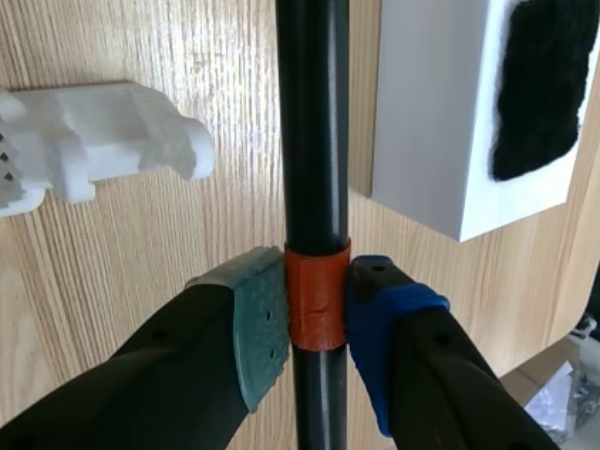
As seen in the photo, which lies farther from the camera: the white plastic holder at <63, 148> or the surface at <489, 288>?
Answer:
Farther: the surface at <489, 288>
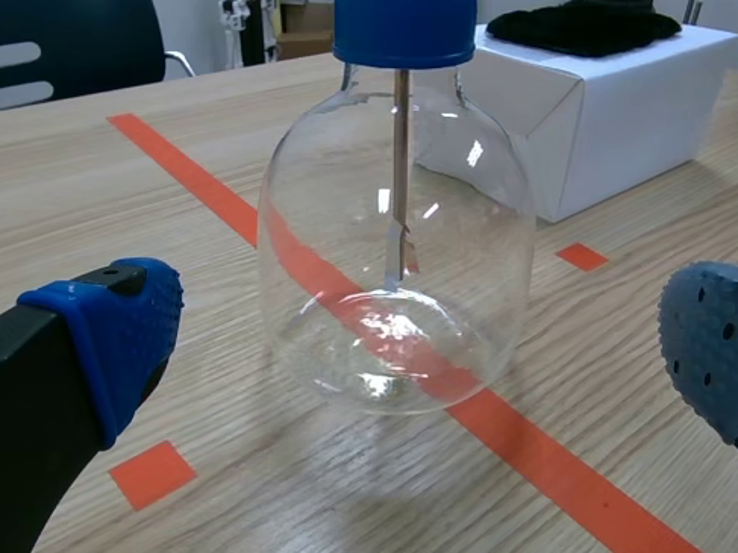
As seen in the photo, which lies farther from the camera: the flask at <397, 259> or the surface at <684, 135>?
Answer:
Farther: the surface at <684, 135>
